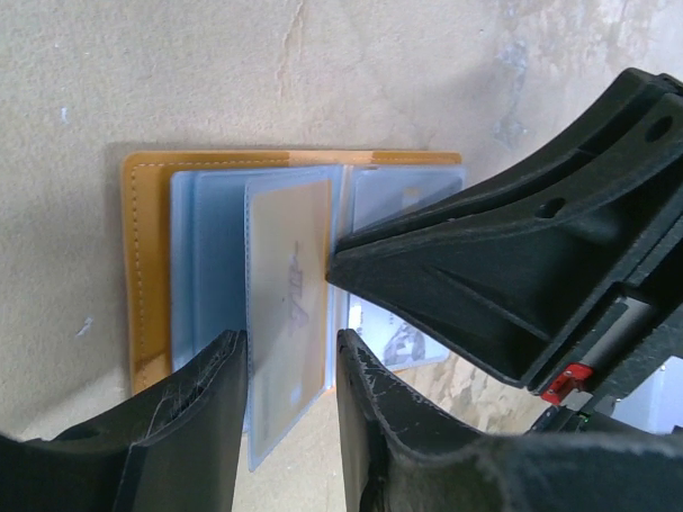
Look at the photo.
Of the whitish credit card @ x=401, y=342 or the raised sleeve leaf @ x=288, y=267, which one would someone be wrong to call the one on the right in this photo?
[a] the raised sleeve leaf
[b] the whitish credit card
a
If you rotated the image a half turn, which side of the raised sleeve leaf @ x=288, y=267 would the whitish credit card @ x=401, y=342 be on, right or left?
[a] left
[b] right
a
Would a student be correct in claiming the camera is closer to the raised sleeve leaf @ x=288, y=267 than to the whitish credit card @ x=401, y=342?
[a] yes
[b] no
a
